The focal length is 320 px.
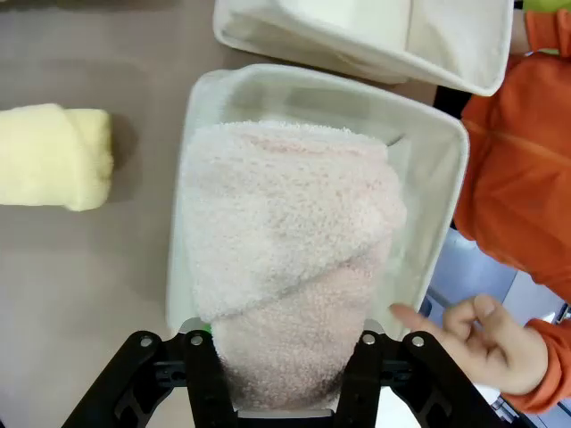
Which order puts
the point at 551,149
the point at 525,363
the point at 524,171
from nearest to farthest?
1. the point at 525,363
2. the point at 551,149
3. the point at 524,171

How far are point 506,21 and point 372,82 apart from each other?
6.51 inches

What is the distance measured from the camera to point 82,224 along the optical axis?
0.26 meters

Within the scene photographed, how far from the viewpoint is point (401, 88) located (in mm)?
344

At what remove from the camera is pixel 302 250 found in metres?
0.09

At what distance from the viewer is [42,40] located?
19.1 centimetres

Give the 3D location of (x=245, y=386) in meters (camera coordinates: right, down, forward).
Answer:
(-0.014, 0.057, 0.100)

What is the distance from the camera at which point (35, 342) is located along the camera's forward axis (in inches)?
10.95

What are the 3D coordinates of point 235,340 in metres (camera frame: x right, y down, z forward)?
(-0.016, 0.038, 0.097)

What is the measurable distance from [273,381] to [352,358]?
1.09 inches

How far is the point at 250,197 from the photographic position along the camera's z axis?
0.09 meters

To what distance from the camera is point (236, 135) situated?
0.09 metres

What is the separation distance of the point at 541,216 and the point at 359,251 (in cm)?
41.5

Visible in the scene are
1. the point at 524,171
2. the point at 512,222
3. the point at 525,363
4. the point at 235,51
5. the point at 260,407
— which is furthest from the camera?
the point at 512,222

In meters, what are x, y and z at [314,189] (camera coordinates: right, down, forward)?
(0.008, -0.008, 0.090)

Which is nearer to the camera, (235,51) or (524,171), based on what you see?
(235,51)

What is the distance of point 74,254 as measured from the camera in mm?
269

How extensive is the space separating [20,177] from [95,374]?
0.27m

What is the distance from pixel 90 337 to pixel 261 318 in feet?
1.04

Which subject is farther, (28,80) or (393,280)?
(393,280)

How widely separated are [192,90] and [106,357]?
1.020 feet

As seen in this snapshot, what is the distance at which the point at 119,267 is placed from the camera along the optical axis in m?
0.29

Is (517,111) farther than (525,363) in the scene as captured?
Yes
